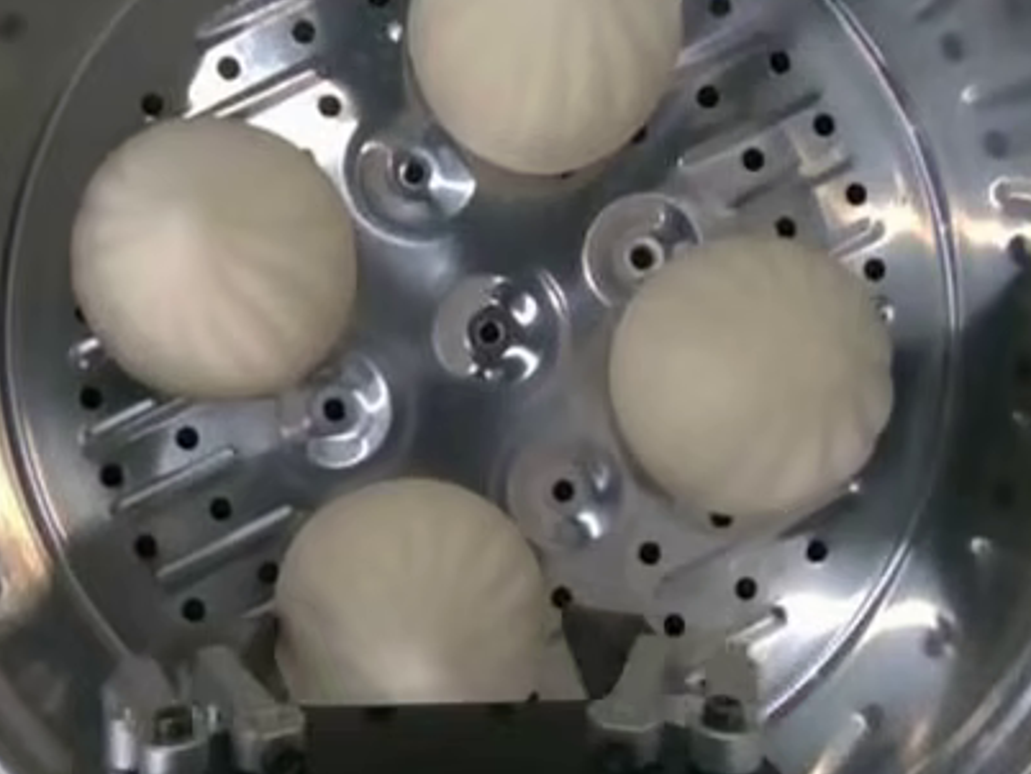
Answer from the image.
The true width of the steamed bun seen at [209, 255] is 7.3 cm.
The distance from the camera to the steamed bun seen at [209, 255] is 20.8 cm.
